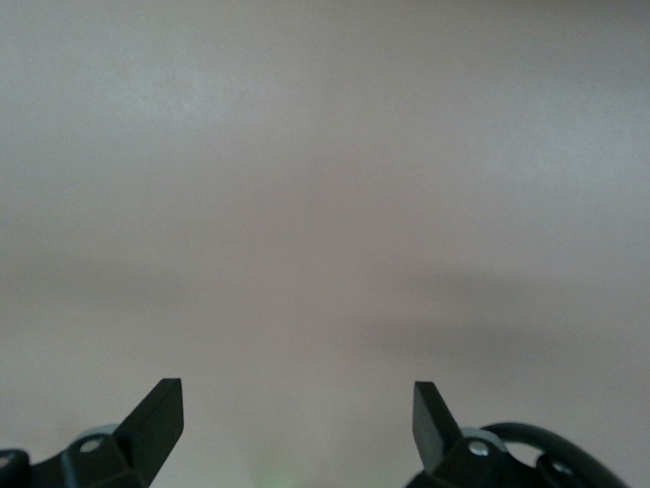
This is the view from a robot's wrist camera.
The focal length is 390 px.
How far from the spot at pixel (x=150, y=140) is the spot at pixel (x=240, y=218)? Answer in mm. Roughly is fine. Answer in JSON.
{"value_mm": 161}
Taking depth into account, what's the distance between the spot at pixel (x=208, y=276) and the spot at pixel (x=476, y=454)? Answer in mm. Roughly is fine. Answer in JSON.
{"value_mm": 522}
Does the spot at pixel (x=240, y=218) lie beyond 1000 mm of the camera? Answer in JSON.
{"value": false}
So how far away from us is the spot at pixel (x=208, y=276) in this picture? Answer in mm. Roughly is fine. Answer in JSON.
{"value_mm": 577}
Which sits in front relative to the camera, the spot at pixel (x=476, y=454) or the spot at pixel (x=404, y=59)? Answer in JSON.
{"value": "spot at pixel (x=476, y=454)"}
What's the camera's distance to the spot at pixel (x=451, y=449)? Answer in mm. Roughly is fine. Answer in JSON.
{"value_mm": 109}
